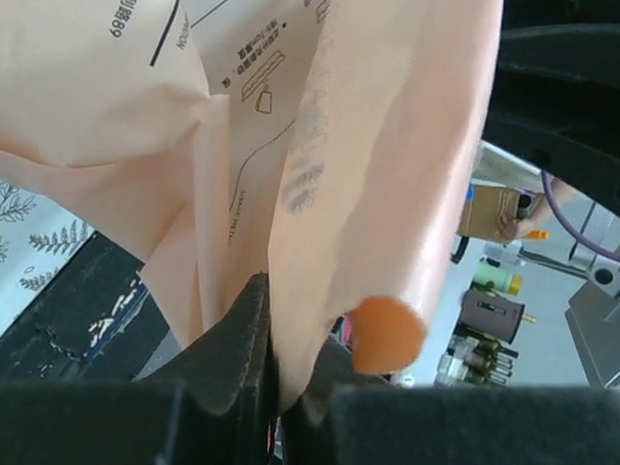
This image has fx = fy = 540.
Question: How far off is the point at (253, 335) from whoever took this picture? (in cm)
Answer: 9.8 cm

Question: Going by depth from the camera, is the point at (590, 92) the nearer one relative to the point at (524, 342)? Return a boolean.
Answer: true

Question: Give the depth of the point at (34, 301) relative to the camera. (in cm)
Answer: 24.4 cm

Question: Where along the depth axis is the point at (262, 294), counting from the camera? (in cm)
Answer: 12.2 cm

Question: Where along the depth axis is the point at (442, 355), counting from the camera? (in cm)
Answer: 249.5 cm

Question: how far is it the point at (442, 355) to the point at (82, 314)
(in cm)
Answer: 238.7 cm

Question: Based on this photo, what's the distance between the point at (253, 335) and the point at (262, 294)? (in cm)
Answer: 2.5 cm

